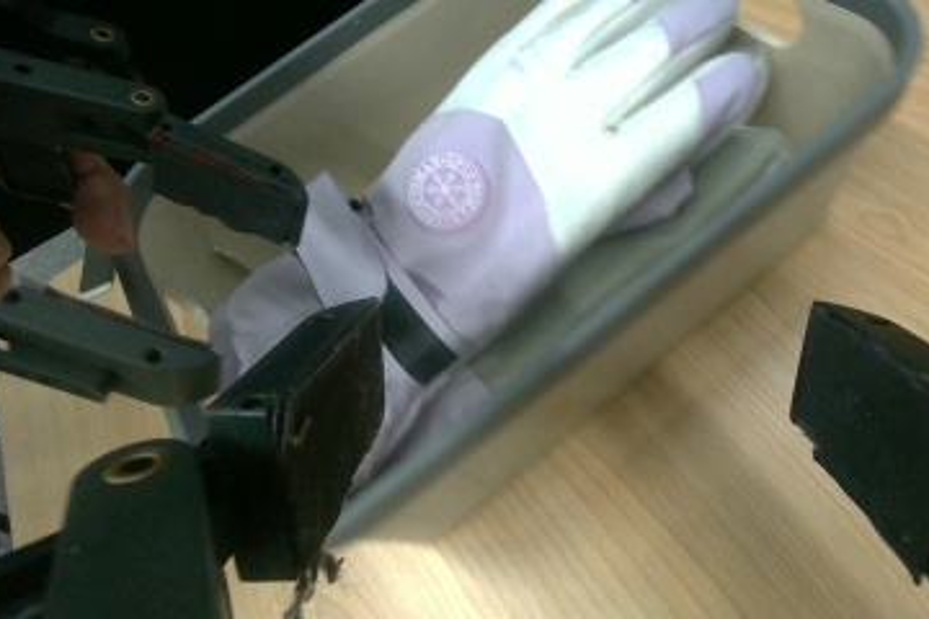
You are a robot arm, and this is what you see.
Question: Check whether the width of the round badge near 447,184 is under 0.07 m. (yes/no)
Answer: yes

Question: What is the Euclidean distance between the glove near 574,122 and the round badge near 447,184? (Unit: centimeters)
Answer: 5.0 cm

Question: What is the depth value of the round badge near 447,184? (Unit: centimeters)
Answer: 20.2 cm

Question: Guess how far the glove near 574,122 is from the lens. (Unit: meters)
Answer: 0.199 m

